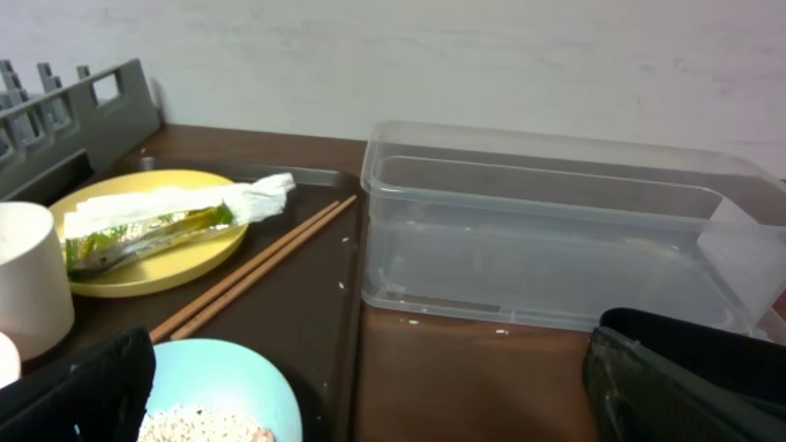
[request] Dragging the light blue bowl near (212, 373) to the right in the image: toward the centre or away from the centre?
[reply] toward the centre
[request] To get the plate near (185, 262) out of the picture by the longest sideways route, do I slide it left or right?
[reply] right
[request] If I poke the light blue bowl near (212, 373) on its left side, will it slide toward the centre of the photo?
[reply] yes
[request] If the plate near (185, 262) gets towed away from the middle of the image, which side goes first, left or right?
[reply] left
